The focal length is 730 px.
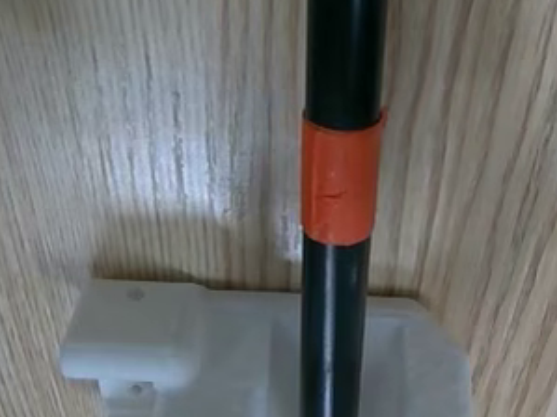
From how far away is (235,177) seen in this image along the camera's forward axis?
14.9cm

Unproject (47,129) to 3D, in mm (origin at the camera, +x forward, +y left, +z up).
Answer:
(145, 45, 16)

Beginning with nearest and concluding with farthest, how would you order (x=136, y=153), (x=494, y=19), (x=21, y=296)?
(x=494, y=19), (x=136, y=153), (x=21, y=296)

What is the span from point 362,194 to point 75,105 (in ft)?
0.202

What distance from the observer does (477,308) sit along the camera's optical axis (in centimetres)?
16.7

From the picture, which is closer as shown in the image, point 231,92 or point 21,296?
point 231,92

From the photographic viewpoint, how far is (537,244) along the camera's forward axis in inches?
6.05

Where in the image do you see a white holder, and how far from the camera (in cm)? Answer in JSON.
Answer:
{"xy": [144, 352], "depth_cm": 14.9}

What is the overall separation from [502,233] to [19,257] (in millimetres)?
106

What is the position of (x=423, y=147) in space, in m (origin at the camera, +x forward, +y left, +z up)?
(0.140, -0.028, 0.012)

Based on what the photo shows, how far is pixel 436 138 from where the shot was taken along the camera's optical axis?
0.139 m

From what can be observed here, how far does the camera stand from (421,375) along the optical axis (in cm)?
15.4

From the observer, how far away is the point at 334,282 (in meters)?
0.123

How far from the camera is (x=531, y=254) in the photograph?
15.6 cm

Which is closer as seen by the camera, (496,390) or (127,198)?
(127,198)

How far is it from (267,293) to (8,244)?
5.8 cm

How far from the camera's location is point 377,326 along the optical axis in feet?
0.526

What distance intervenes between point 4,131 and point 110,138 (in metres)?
0.021
